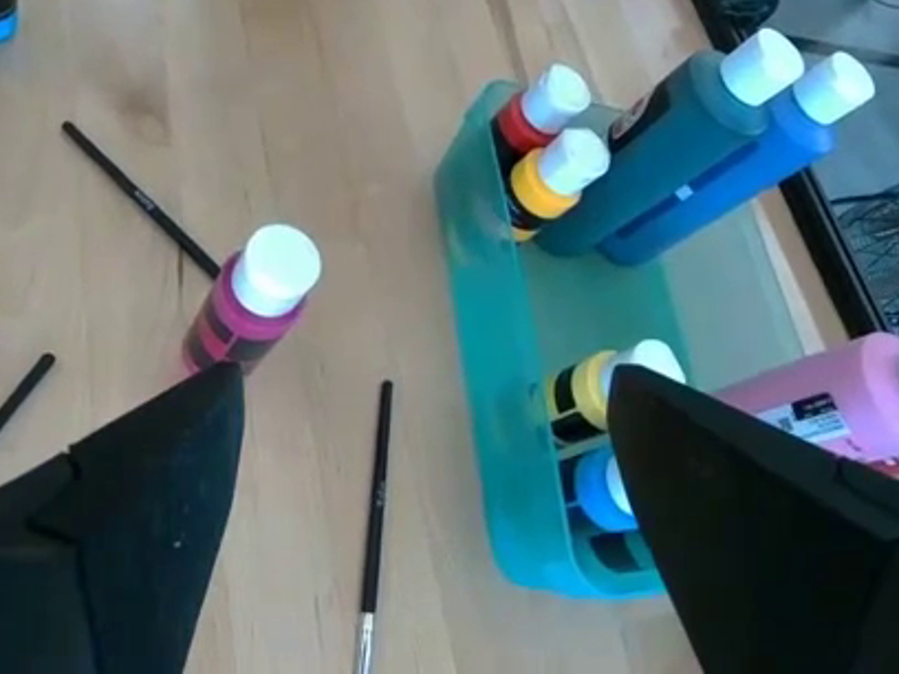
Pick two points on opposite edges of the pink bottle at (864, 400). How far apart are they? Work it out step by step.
Real span ~ 4.7 cm
Endpoints: (845, 345), (885, 457)
Span in pixels = sqrt((885 - 845)**2 + (457 - 345)**2) = 119 px
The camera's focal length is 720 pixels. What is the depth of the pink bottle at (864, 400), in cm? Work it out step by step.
Depth = focal length * real span / span in pixels = 720 * 4.7 / 119 = 28.4 cm
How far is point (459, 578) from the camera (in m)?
0.326
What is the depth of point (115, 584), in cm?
6.4
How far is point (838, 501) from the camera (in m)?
0.065
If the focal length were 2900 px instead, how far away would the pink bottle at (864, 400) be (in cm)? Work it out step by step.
Depth = focal length * real span / span in pixels = 2900 * 4.7 / 119 = 114.5 cm
